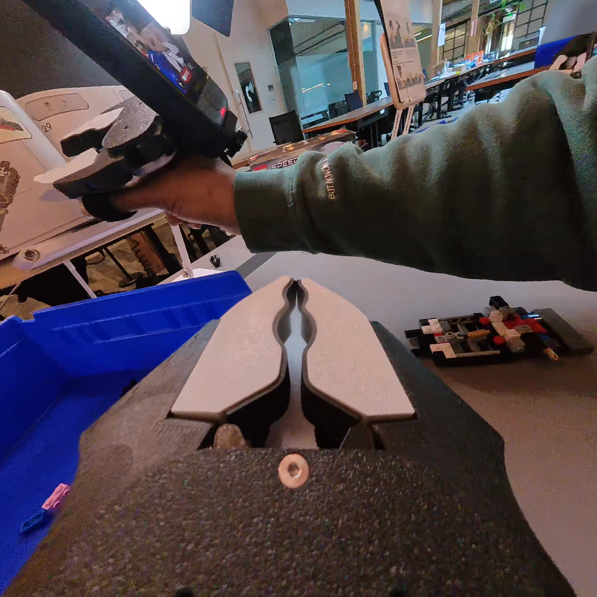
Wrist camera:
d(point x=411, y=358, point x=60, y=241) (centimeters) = 34.1
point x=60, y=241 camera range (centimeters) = 25.8
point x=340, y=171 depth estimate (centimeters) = 19.0
